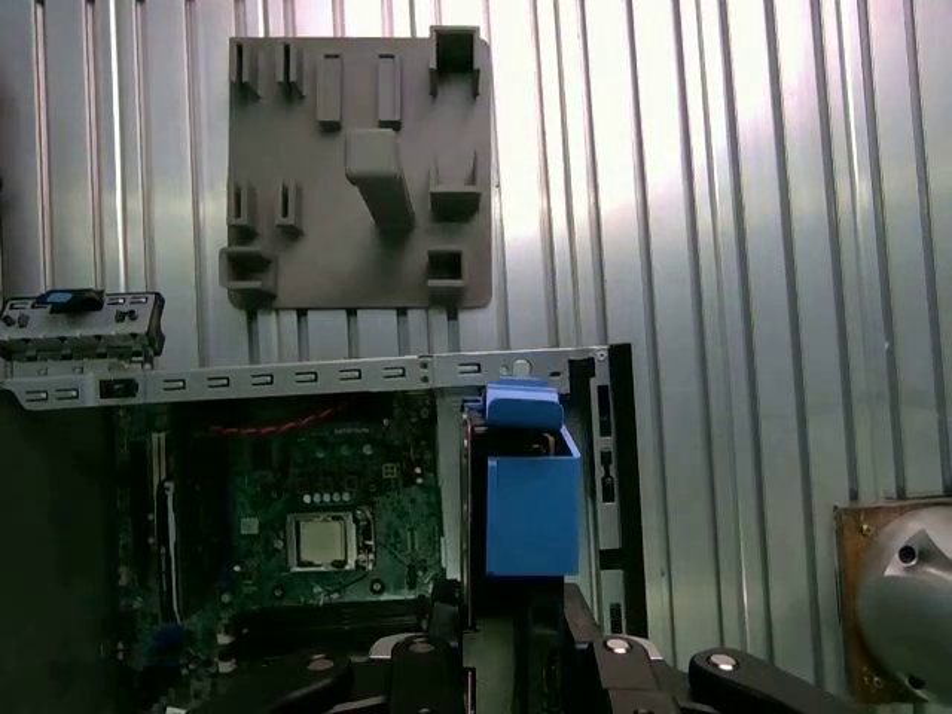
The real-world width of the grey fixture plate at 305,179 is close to 0.205 m.
